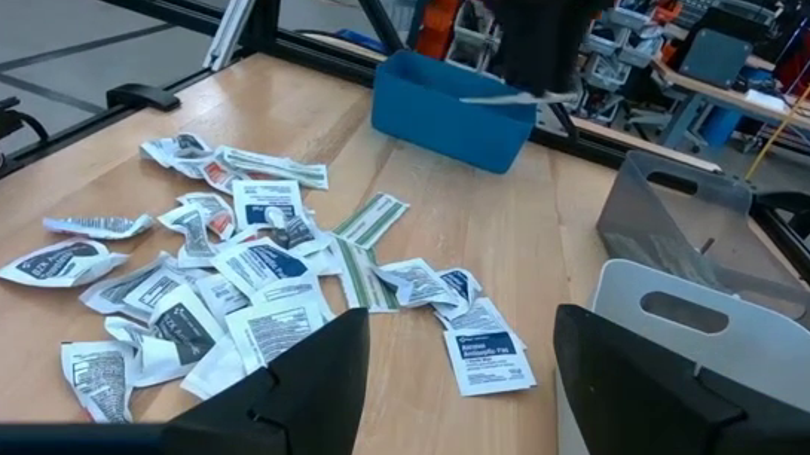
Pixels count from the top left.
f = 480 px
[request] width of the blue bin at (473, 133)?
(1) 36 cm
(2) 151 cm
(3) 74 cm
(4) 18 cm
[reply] 4
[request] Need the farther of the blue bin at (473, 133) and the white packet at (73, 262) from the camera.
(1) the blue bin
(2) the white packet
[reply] 1
